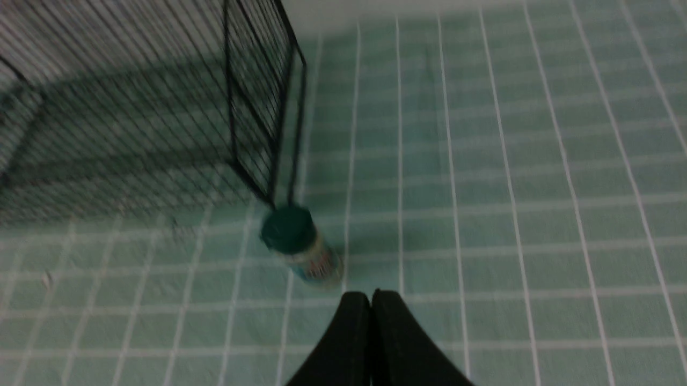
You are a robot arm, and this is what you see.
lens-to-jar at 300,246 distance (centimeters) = 34.0
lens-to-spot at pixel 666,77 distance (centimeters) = 46.5
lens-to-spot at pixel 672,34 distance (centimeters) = 49.6
